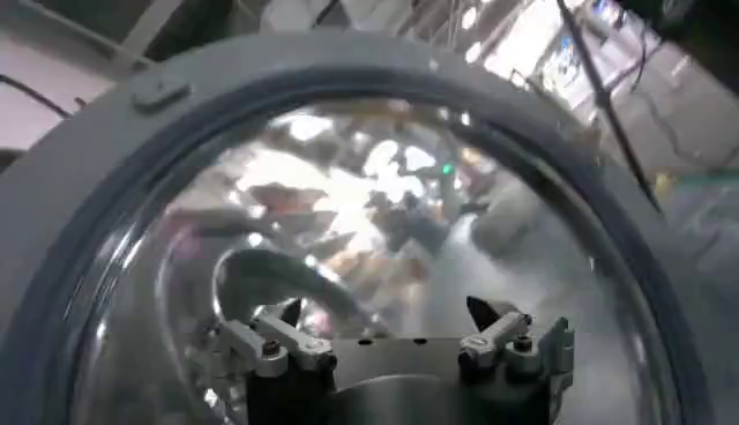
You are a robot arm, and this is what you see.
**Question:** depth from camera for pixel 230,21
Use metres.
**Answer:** 4.554 metres

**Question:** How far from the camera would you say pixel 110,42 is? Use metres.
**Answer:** 3.438 metres

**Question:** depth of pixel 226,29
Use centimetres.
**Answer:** 458.6 centimetres

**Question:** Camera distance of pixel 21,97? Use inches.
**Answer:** 81.9 inches

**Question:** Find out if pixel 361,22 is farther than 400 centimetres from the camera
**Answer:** yes

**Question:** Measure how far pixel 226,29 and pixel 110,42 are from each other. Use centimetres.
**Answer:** 147.5 centimetres

